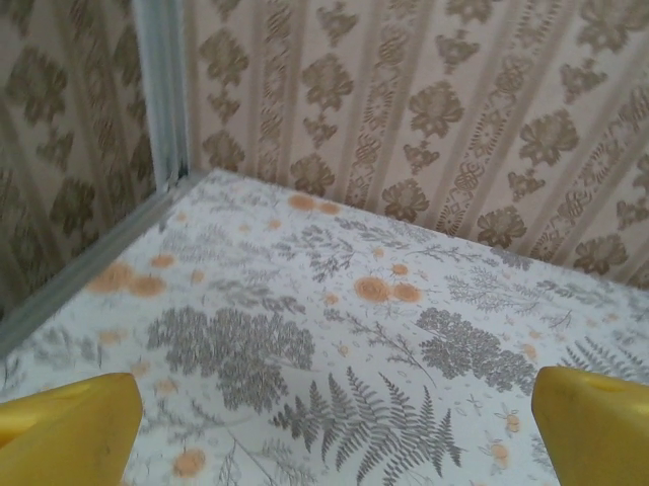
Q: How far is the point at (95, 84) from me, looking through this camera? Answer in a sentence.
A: In this image, the depth of the point at (95, 84) is roughly 43.7 cm.
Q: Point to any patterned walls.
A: (426, 111)
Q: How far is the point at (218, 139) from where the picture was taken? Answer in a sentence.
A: Measured from the camera, the point at (218, 139) is 58.9 cm away.
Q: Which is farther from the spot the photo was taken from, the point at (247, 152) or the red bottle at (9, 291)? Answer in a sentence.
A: This photo doesn't show any red bottle.
